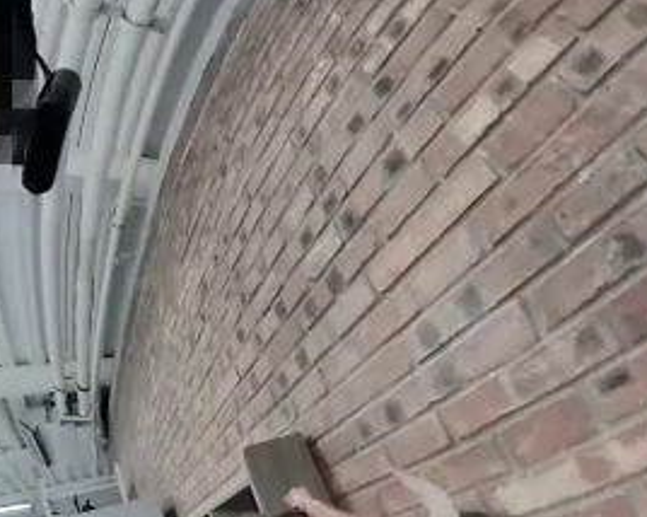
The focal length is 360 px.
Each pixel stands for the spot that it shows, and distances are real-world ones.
* **measured distance point column 380, row 366 to point column 380, row 460:** 0.152 m
* **depth reading for point column 493, row 474:** 0.354 m
* **proximity winner point column 112, row 349 vs point column 614, row 141:** point column 614, row 141
